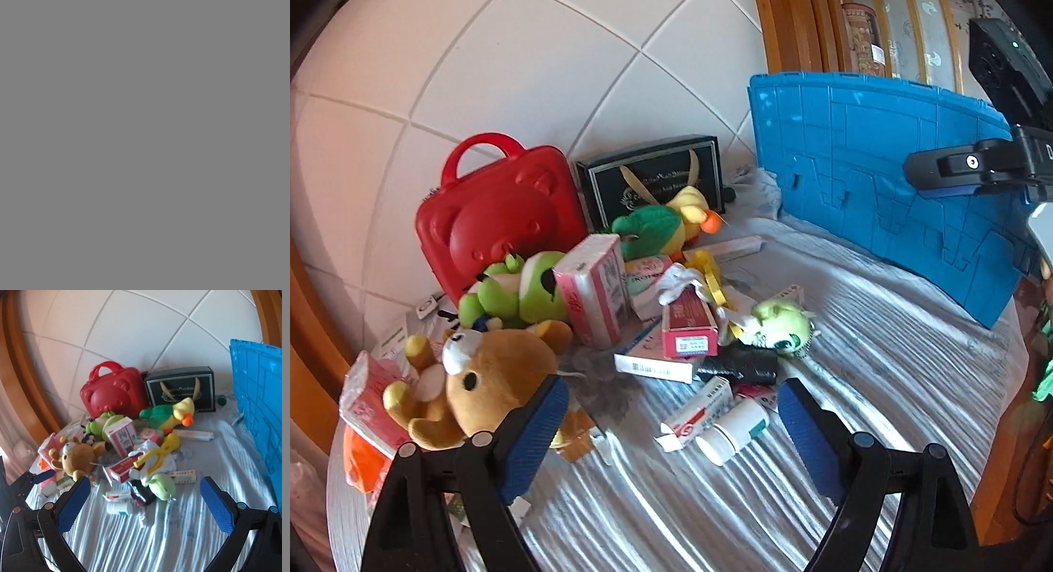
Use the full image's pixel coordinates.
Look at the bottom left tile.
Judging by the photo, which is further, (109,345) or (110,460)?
(109,345)

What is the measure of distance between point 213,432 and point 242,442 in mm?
112

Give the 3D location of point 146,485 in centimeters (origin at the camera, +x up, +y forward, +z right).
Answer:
(-12.1, 28.5, 1.2)

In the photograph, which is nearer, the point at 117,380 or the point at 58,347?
the point at 117,380

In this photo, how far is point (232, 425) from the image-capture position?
15.81 inches

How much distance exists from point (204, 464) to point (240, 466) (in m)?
0.108

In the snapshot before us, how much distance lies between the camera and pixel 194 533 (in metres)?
0.202

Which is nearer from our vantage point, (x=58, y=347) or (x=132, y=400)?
(x=132, y=400)

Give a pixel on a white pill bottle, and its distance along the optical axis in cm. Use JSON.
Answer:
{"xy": [119, 507], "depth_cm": 27.7}

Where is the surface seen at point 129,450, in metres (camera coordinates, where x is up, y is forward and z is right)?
(-0.067, 0.444, -0.041)

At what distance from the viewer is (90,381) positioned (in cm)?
55.2

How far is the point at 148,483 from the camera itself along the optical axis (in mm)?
280

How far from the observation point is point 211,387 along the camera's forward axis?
1.476 ft

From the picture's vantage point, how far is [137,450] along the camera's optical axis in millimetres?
353

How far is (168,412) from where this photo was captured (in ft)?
1.392

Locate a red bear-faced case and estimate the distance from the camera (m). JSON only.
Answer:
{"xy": [113, 394], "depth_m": 0.536}

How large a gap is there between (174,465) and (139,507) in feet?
0.480

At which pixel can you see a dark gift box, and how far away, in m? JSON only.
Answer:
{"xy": [182, 389], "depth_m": 0.496}

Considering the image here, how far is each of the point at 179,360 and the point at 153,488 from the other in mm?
640

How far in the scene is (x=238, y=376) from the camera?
0.304m

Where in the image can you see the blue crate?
(278,419)

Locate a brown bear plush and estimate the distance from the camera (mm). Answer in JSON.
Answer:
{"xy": [78, 457], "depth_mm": 356}
